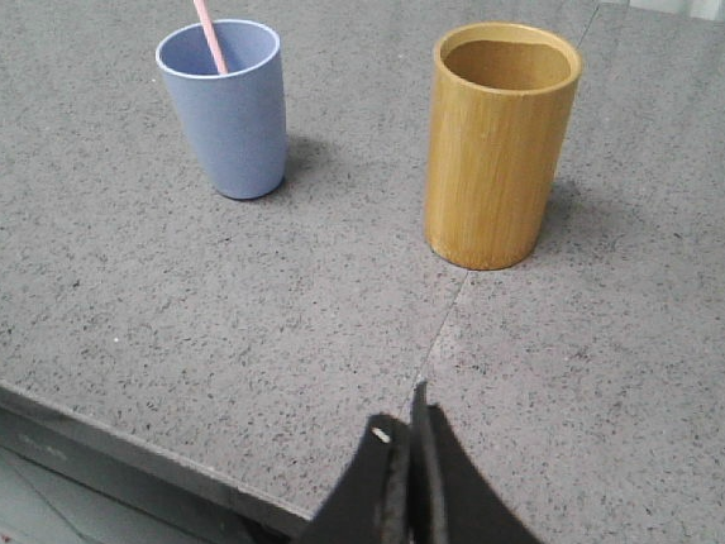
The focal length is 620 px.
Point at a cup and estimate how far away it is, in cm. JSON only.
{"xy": [229, 106], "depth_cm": 39.6}
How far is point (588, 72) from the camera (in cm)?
59.8
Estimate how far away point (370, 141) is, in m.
0.521
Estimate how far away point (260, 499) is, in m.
0.313
